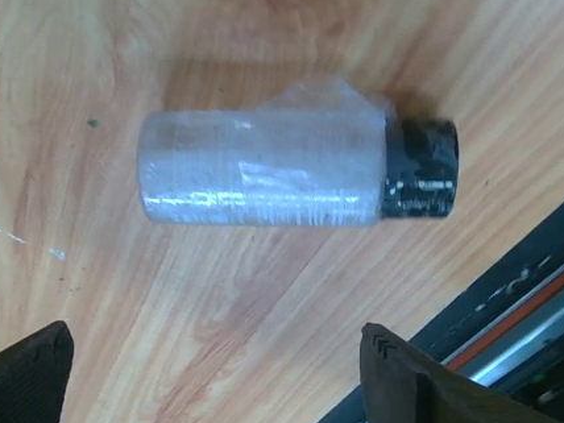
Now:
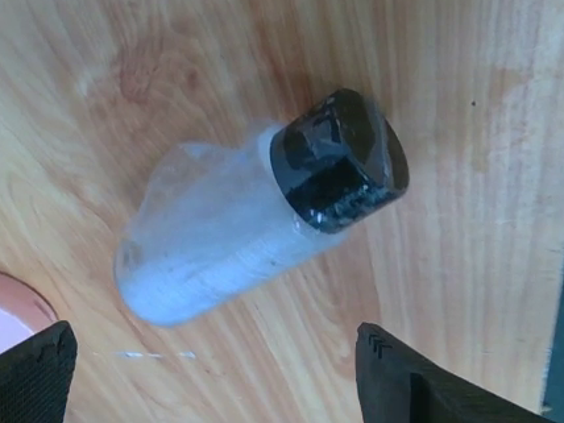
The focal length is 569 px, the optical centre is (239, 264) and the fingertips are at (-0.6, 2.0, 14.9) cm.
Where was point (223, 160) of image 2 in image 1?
[359, 111]
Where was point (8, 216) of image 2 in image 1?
[0, 4]
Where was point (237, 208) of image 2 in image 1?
[344, 157]
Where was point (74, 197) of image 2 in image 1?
[109, 39]
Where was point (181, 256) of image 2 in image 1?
[270, 167]
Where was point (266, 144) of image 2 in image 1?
[383, 121]
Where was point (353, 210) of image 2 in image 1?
[420, 212]
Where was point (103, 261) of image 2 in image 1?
[67, 118]
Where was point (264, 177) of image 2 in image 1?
[381, 147]
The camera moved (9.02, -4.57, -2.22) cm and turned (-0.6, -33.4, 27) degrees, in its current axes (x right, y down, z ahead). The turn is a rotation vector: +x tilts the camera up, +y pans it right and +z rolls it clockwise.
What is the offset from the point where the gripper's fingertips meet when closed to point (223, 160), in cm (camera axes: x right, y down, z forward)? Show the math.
Match in image 1: (359, 111)
Lens distortion: small
With the camera's turn undone = (359, 111) rotated by (0.6, 33.4, -27) degrees = (664, -89)
Disparity in x = 664 - 223 = 441 px
Pixels from centre = 664 - 239 = 425 px
Depth = (focal length · move right - pixels from centre · move ahead) / disparity = (569 · 9.02 - 425 · (-2.22)) / 441 = (5132.38 - (-943.5)) / 441 = 6075.88 / 441 = 13.8 cm
Right of the camera = (x - centre x) · depth / focal length = (223 - 239) · 13.8 / 569 = -0.4 cm
Down from the camera = (y - centre y) · depth / focal length = (160 - 264) · 13.8 / 569 = -2.5 cm
From the fingertips = (right, down, depth) - fingertips = (-0.4, -2.5, 13.8) - (-0.6, 2.0, 14.9) = (0.2, -4.5, -1.1) cm
Between the fingers? no
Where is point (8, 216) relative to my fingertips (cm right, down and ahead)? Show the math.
Match in image 1: (0, 4)
Lens distortion: small
With the camera's turn undone = (0, 4) rotated by (0.6, 33.4, -27) degrees = (251, 75)
Disparity in x = 251 - 8 = 243 px
Pixels from centre = 251 - 239 = 12 px
Depth = (focal length · move right - pixels from centre · move ahead) / disparity = (569 · 9.02 - 12 · (-2.22)) / 243 = (5132.38 - (-26.64)) / 243 = 5159.02 / 243 = 21.2 cm
Right of the camera = (x - centre x) · depth / focal length = (8 - 239) · 21.2 / 569 = -8.6 cm
Down from the camera = (y - centre y) · depth / focal length = (216 - 264) · 21.2 / 569 = -1.8 cm
From the fingertips = (right, down, depth) - fingertips = (-8.6, -1.8, 21.2) - (-0.6, 2.0, 14.9) = (-8.0, -3.8, 6.3) cm
Between the fingers? no
